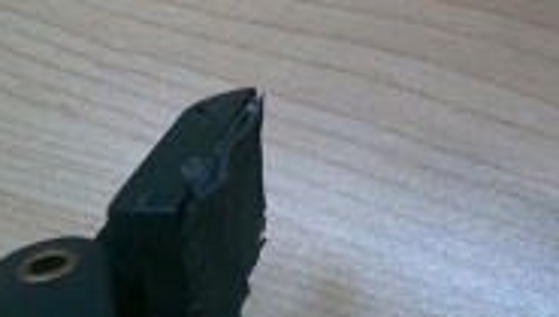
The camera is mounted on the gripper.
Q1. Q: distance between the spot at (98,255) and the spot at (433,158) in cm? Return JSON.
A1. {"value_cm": 7.8}

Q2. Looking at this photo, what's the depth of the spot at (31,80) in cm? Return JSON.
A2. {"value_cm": 17.0}

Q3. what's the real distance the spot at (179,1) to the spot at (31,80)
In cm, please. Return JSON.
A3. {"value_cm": 4.0}

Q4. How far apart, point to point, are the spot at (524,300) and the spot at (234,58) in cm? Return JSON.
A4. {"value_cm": 8.3}

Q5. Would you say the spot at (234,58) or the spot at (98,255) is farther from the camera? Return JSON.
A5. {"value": "spot at (234,58)"}

